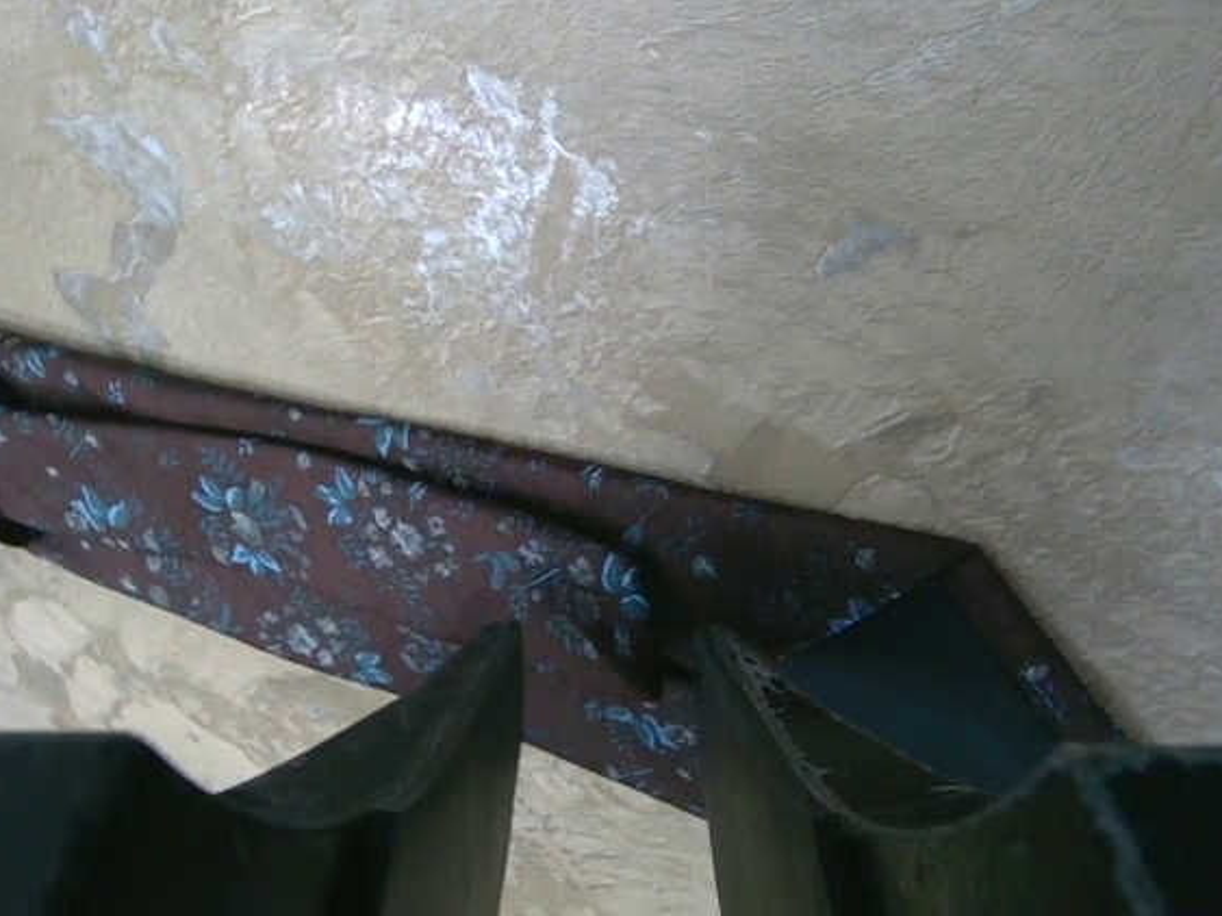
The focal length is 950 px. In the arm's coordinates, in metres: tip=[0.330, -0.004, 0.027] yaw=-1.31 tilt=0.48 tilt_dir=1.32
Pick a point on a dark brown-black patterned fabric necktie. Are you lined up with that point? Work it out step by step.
Dark brown-black patterned fabric necktie: at (341, 535)
Spot straight below the gripper: (633, 592)
Error right in the picture ≈ -0.062 m
Error up in the picture ≈ -0.008 m, after correcting for the viewing angle (in raw pixels, the point is above the landing spot)
Picture right, in the arm's axes = (cos(yaw), sin(yaw)) = (cos(-1.31), sin(-1.31)) = (0.258, -0.966)
Picture up, in the arm's axes = (-sin(yaw), cos(yaw)) = (0.966, 0.258)
Move = error right × picture right + error up × picture up = -0.062 × (0.258, -0.966) + (-0.008) × (0.966, 0.258) = (-0.024, 0.058) m
Goal = tip + move = (0.330, -0.004) + (-0.024, 0.058) = (0.306, 0.054) m
Distance to move = √((-0.024)² + 0.058²) = 0.063 m
Lined up (within 0.02 m)? 0.063 ≥ 0.02, so no
